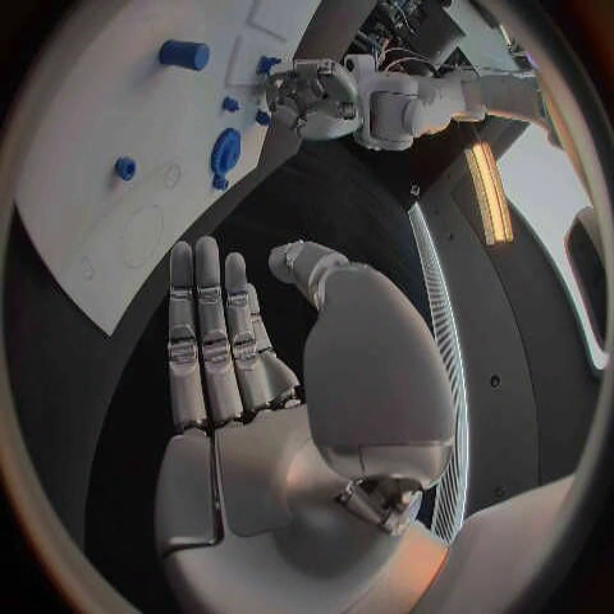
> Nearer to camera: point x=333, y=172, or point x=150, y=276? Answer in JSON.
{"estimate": "point x=150, y=276"}
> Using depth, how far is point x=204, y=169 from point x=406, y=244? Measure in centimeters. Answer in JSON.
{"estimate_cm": 202}
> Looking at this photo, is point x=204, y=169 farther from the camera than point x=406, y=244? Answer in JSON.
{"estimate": false}
